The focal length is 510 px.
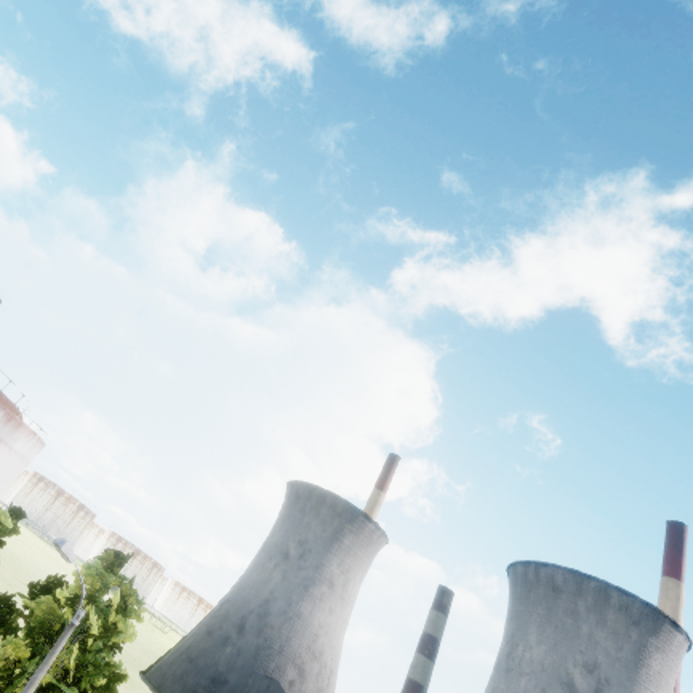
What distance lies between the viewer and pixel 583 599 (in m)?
83.3

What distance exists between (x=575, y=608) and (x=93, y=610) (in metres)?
79.4

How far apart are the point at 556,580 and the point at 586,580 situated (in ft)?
13.5

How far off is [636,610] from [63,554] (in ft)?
283

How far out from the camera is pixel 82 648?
20.1m

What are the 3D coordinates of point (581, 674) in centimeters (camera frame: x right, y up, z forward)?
(2993, -4261, 7836)

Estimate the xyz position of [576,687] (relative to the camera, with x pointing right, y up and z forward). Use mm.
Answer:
(28933, -43776, 77528)

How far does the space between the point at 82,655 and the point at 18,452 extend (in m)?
45.8

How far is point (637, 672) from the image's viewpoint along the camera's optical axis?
79.1 meters

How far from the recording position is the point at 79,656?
2140 centimetres

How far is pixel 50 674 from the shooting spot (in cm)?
2026

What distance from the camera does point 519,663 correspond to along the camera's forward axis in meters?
82.6

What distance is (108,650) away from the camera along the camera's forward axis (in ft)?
66.6

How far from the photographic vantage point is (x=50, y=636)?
20.3m

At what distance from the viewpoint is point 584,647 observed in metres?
80.2

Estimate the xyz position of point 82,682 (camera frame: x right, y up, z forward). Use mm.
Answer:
(-10142, -12497, 19599)
